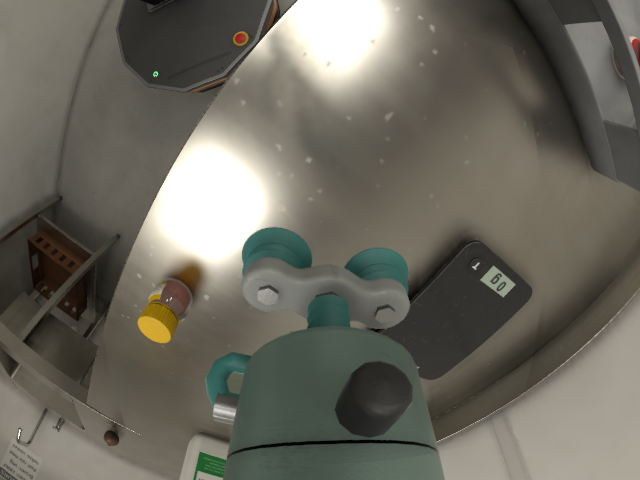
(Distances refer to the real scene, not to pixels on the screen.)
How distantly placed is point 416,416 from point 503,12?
0.329m

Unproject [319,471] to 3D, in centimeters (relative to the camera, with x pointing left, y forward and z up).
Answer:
(0.0, 3.6, -3.8)

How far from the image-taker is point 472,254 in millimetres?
286

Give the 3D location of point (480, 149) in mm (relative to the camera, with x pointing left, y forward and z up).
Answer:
(-162, 247, 91)

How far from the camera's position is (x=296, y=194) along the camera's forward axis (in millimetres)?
272

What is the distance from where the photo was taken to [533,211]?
278 mm

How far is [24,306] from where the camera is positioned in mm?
698

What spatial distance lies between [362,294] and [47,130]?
161.5 centimetres

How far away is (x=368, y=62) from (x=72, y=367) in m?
1.263

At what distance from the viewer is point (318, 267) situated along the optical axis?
0.365ft

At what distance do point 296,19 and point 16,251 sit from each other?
5.937 feet

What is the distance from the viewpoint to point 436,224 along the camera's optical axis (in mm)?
288

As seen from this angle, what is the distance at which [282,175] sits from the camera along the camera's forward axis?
0.263m

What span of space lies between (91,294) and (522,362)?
186.0 cm

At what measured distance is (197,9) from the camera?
61.8 cm

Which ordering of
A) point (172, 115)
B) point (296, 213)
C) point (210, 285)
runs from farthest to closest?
point (172, 115)
point (210, 285)
point (296, 213)

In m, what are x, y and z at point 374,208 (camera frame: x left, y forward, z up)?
(-0.054, 0.280, 0.031)

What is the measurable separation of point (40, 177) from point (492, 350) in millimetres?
1902

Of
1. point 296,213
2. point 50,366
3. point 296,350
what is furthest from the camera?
point 50,366

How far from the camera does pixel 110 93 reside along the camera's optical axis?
0.931 metres

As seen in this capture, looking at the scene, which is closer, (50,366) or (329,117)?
(329,117)

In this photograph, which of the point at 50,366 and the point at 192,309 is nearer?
the point at 192,309

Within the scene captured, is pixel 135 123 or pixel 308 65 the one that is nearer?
pixel 308 65
